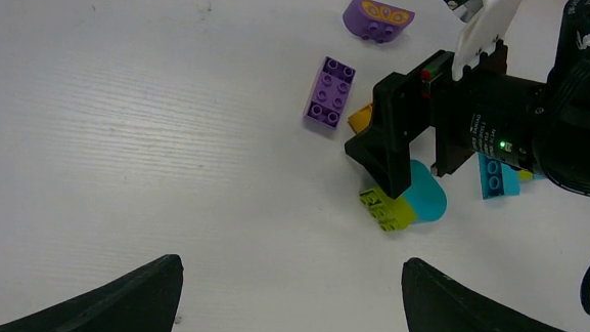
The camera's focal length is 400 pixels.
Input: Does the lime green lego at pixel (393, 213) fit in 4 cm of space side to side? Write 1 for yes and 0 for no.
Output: 1
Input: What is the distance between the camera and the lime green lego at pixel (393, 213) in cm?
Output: 35.4 cm
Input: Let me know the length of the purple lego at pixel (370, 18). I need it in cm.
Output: 5.7 cm
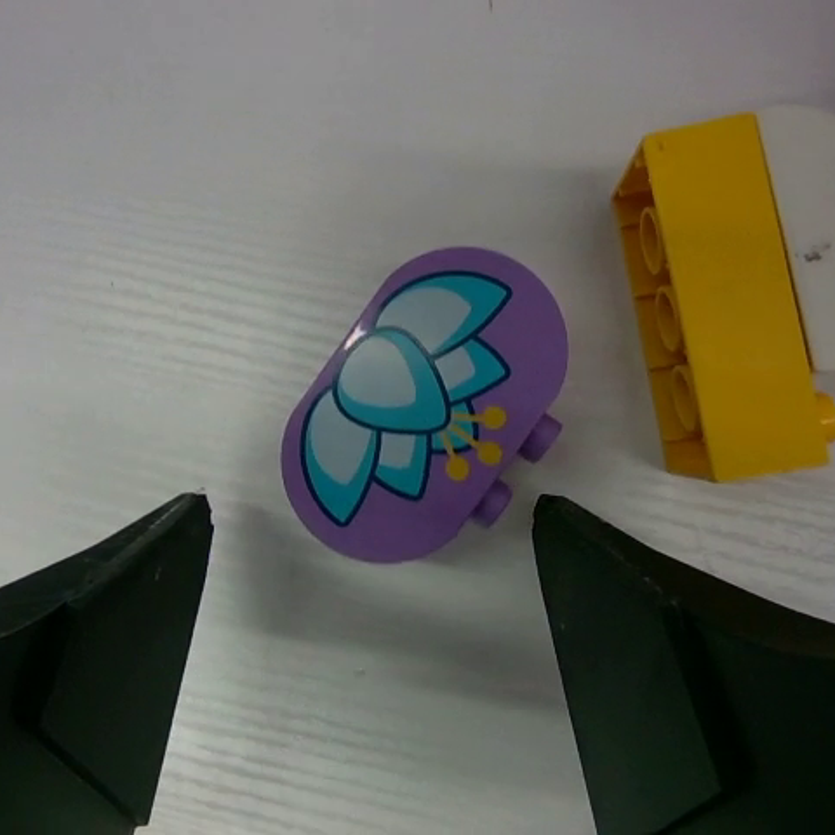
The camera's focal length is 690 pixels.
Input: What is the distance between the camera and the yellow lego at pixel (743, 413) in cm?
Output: 11.7 cm
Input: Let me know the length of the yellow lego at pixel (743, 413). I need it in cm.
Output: 6.2 cm
